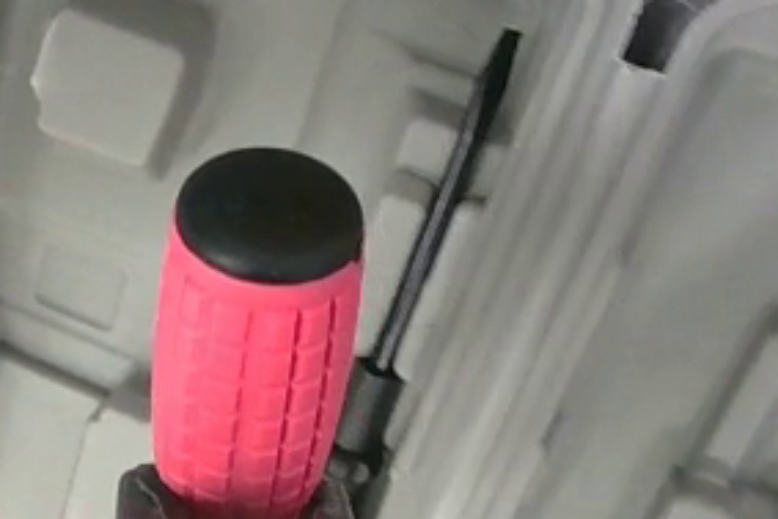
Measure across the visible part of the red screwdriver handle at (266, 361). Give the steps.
True size ~ 2.1 cm
Endpoints: (156, 346), (347, 372)
Size in the image = sqrt((347 - 156)**2 + (372 - 346)**2) = 193 px
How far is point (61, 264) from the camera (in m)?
0.24
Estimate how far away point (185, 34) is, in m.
0.21
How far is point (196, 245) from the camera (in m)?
0.10
